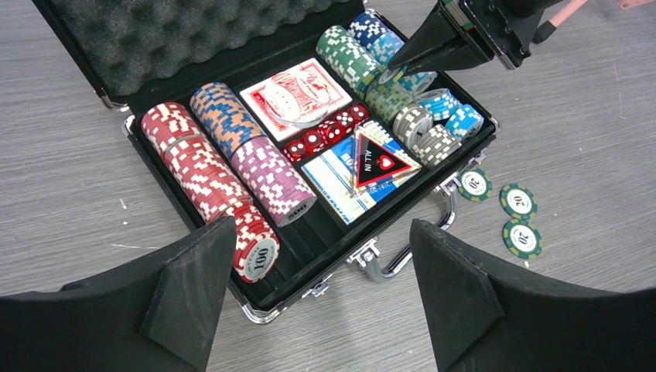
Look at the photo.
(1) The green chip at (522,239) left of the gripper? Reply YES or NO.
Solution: NO
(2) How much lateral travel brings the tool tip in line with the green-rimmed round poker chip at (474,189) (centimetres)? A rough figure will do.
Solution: Approximately 15 centimetres to the right.
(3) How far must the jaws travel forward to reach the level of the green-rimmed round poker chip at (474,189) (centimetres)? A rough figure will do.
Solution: It's 13 centimetres.
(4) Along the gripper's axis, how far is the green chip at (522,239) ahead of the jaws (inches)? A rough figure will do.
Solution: 3 inches more.
